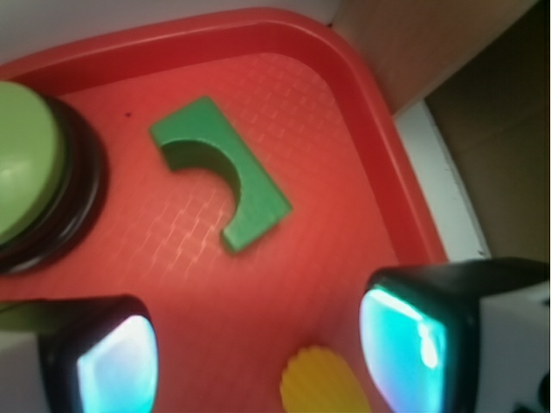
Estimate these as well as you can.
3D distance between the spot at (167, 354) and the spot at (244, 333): 3.5 centimeters
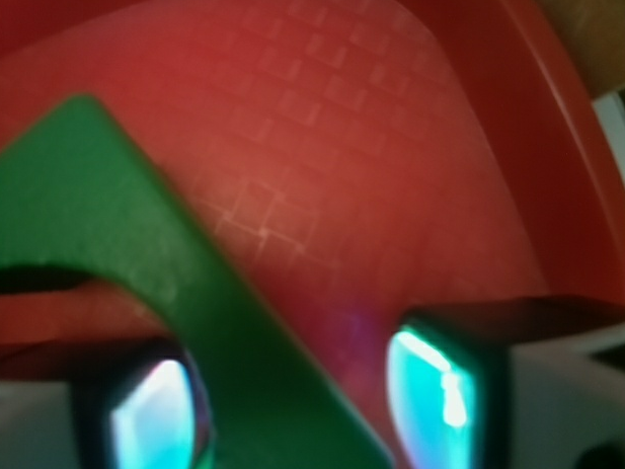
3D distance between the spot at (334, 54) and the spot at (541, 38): 4.4 centimeters
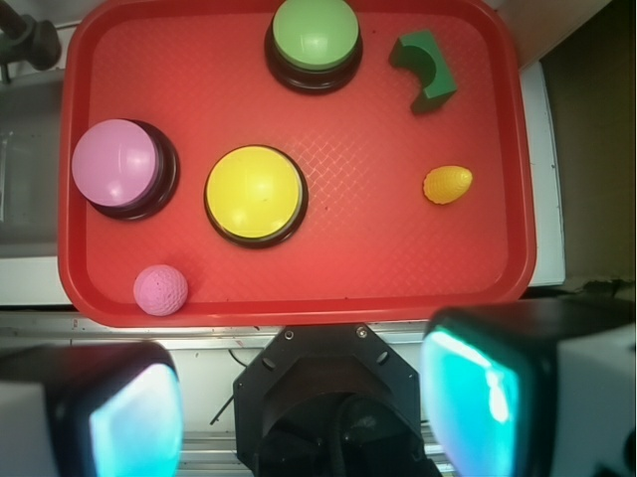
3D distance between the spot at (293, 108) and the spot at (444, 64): 13.2 centimeters
